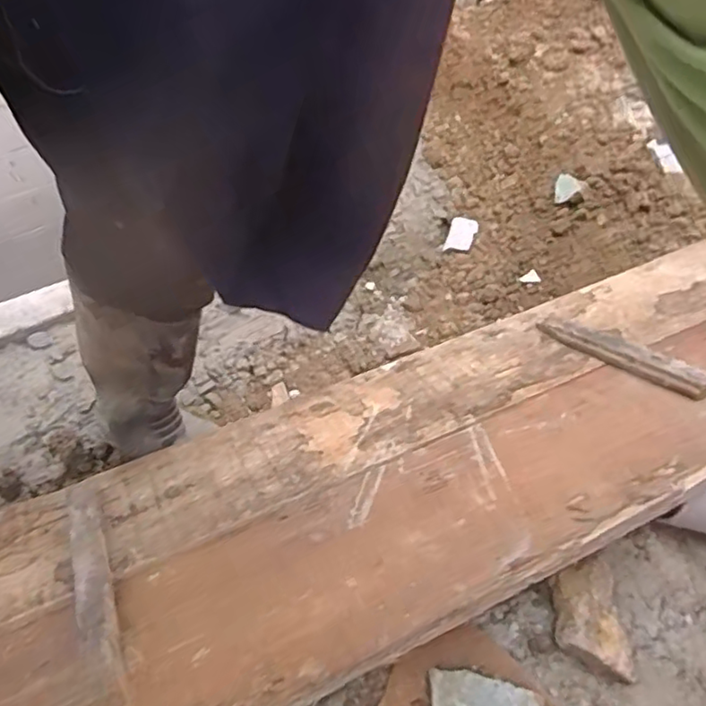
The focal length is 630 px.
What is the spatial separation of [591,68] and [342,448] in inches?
44.45

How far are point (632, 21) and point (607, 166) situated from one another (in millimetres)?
1084

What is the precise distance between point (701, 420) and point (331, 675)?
43.9cm

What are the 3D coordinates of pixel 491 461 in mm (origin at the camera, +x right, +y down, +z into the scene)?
(142, 111, 653)

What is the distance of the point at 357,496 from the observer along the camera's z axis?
0.647 m

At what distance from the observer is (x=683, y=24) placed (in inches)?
7.21

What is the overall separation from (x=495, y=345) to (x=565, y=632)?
1.246 feet

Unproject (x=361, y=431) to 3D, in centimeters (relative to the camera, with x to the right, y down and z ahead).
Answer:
(1.0, 9.1, 74.1)

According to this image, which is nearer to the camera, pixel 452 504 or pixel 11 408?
pixel 452 504

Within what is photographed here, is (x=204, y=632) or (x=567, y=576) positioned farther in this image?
(x=567, y=576)

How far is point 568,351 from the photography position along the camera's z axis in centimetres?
80.4

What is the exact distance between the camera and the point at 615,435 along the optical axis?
0.652 metres

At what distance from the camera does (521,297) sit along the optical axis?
1177mm

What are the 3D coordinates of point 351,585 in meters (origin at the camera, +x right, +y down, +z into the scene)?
(-0.001, 0.200, 0.546)

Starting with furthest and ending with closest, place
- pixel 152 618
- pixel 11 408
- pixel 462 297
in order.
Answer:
pixel 462 297 → pixel 11 408 → pixel 152 618

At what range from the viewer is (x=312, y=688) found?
1.549 feet

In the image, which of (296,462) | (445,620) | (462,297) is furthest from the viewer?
(462,297)

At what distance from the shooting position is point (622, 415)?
677 millimetres

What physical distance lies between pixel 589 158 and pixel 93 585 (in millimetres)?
1110

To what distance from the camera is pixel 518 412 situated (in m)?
0.719

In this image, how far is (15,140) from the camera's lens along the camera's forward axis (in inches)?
93.60

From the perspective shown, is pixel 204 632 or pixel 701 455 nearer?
pixel 204 632

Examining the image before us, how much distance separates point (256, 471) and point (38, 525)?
9.46 inches
